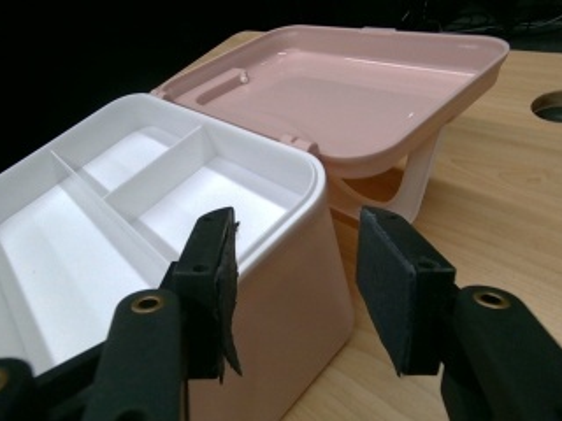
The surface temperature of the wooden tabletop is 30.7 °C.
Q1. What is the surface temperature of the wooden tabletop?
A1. It is 30.7 °C.

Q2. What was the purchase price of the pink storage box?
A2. The price of the box cannot be determined from the photo.

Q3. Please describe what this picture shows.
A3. The picture shows an open pink box with a white compartmented tray inside it, resting on a wooden surface, with the black jaws of a gripper in the foreground.

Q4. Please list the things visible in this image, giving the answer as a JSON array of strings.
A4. ["pink box", "open pink lid", "white compartmented tray", "wooden tabletop", "black gripper jaws"]

Q5. Quick one: depth of the point at (355,174) in millimetres? Roughly is fine. Reply in plain English.
A5. The point at (355,174) lies at roughly 194 millimeters from the camera.

Q6. Of the lid at (360,86) and the point at (520,34), which one is farther from the camera? Reply in plain English.
A6. Between the point at (520,34) and the lid at (360,86), the more distant from the lens is the point at (520,34).

Q7. I need to know which is nearer the camera, the point at (527,35) or the point at (496,72). Reply in plain English.
A7. Between the point at (496,72) and the point at (527,35), the nearer to the camera turns out to be the point at (496,72).

